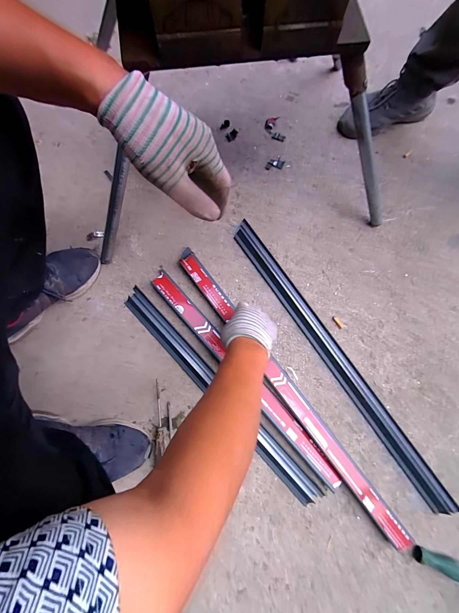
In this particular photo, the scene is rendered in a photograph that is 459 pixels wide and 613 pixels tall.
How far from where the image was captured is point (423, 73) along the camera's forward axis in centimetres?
56.3

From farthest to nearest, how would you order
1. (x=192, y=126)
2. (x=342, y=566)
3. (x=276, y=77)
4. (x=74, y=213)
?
(x=276, y=77) → (x=74, y=213) → (x=342, y=566) → (x=192, y=126)

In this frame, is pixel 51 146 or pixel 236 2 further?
pixel 51 146

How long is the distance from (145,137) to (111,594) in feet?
1.046

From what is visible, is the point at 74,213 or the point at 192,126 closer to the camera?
the point at 192,126

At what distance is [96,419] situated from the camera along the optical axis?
22.00 inches

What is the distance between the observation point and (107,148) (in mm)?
651

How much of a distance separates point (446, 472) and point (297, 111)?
3.140ft

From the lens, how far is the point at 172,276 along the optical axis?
0.619m

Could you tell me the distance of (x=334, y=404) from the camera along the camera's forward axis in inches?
22.57

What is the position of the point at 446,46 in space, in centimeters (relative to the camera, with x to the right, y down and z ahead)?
(44.2, -53.0, 50.3)

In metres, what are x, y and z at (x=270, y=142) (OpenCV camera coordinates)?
(0.112, -0.449, 0.686)

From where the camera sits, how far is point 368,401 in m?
0.557

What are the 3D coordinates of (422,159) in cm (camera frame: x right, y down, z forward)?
(52.1, -39.9, 67.4)

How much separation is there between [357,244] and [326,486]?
22.02 inches

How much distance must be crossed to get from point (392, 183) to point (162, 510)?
828 mm

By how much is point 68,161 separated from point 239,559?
38.98 inches

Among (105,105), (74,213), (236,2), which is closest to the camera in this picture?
(105,105)

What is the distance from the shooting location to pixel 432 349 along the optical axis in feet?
1.932

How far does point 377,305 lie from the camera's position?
611 millimetres

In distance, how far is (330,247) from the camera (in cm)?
63.3

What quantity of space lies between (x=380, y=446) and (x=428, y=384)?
0.179 m

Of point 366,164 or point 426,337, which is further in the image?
point 426,337
